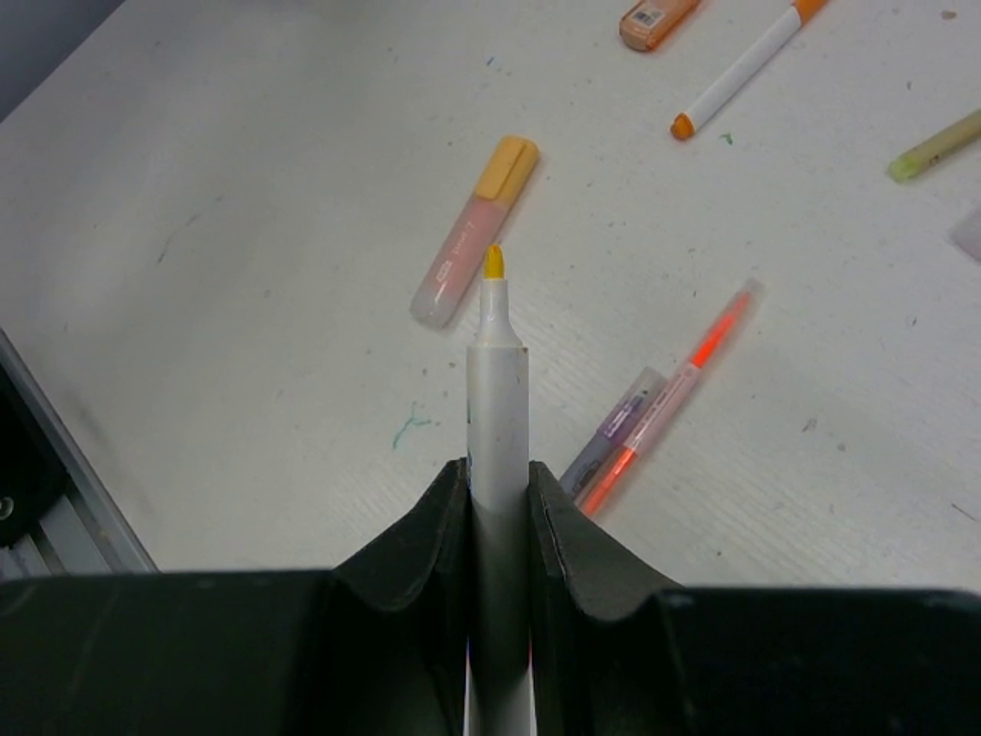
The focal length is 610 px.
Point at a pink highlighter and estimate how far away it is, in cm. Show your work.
Pixel: (498, 187)
Edges: (423, 324), (525, 140)
Size in the image = √((525 - 423)² + (324 - 140)²) = 210 px
Actual size ≈ 11.6 cm
Distance = focal length × actual size / size in the image = 610 × 11.6 / 210 = 33.7 cm
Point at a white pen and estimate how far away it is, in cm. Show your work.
Pixel: (495, 356)
Edges: (471, 490), (526, 490)
Size in the image = 526 - 471 = 55 px
Actual size ≈ 1.1 cm
Distance = focal length × actual size / size in the image = 610 × 1.1 / 55 = 12.2 cm
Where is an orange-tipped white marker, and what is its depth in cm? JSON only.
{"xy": [785, 34], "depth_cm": 32.2}
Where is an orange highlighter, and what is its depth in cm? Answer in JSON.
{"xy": [652, 425], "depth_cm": 27.3}
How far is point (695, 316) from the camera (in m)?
0.289
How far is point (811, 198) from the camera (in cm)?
29.3
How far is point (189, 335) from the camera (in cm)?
37.1
